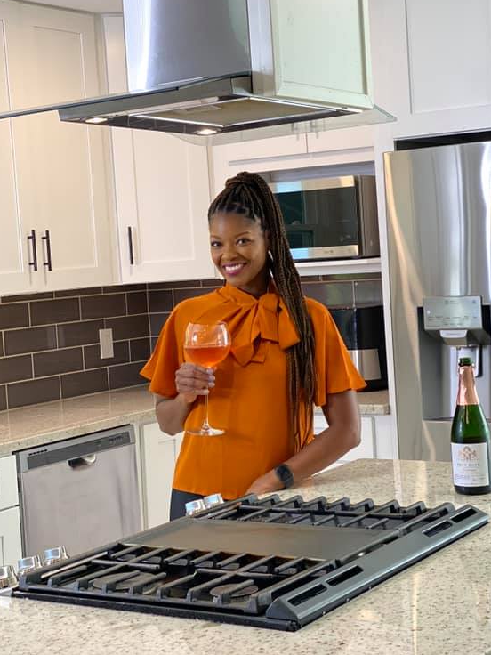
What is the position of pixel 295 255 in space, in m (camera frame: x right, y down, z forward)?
(0.19, -0.26, 4.04)

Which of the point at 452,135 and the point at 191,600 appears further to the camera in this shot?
the point at 452,135

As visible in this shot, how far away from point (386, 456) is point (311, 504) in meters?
1.82

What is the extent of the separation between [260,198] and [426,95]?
137cm

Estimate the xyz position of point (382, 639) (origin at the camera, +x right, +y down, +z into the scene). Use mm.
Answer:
(173, 392, 1395)

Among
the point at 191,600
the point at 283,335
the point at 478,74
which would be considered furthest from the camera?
the point at 478,74

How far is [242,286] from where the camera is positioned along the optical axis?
2530 millimetres

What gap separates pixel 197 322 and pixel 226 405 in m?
0.21

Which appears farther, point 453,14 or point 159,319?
point 159,319

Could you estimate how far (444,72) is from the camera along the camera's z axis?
3.64 metres

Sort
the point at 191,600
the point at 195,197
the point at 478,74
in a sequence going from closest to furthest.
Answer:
the point at 191,600 → the point at 478,74 → the point at 195,197

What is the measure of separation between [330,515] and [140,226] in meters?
2.51

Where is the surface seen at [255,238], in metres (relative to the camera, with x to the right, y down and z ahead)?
(0.02, -0.20, 2.50)

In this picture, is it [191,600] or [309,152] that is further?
[309,152]

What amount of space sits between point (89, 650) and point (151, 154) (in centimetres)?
308

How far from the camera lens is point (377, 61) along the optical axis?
3.74 metres

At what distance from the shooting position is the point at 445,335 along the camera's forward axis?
3.58 meters

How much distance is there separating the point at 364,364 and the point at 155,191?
1074 mm

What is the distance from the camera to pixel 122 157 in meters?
4.30

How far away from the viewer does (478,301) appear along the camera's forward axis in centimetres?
348

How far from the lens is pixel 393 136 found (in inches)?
147

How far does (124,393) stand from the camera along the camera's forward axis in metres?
4.60

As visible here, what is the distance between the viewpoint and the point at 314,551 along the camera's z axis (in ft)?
5.71
